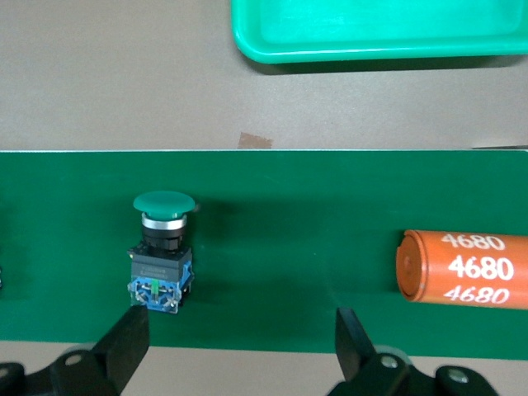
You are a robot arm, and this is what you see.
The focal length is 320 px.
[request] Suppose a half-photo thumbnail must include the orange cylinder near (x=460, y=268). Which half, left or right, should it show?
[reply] Right.
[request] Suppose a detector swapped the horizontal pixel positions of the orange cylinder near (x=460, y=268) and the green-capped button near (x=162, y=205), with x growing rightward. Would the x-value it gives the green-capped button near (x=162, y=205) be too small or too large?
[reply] Too large.
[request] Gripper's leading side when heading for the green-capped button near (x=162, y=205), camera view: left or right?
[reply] Left.
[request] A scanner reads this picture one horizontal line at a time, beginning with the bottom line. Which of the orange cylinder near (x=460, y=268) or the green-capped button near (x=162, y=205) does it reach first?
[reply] The orange cylinder.
